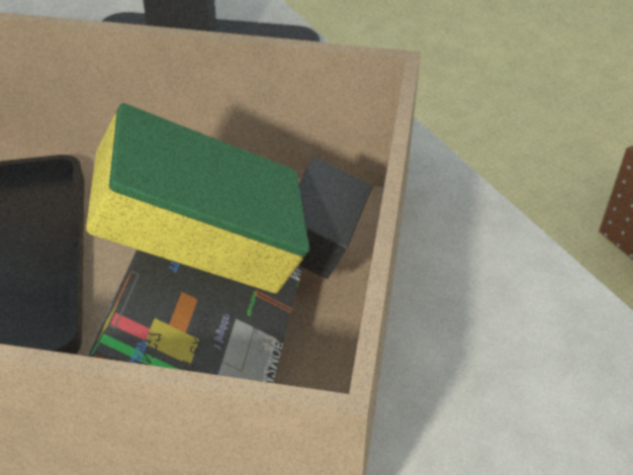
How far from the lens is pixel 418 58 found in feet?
1.851

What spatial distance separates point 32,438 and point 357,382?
174 mm

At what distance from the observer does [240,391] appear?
1.197ft

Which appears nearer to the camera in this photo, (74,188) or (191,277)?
(191,277)

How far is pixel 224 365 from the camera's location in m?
0.459

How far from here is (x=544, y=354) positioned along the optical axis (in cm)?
53.3

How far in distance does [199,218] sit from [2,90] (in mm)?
310

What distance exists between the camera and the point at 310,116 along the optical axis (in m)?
0.612

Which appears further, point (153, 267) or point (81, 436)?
point (153, 267)

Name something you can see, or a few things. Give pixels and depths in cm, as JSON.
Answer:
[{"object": "sponge", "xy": [196, 201], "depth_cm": 42.2}]

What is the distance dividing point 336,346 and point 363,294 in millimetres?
49

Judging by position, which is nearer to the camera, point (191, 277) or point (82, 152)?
point (191, 277)

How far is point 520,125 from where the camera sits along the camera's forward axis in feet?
7.548

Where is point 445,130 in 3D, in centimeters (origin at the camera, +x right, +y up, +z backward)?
(35.5, 29.5, -228.1)

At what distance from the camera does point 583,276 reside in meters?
0.583

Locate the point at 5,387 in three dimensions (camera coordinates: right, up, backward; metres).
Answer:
(-0.147, -0.071, -0.390)

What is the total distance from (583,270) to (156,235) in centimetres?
31.8

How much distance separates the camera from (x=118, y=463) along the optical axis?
422mm
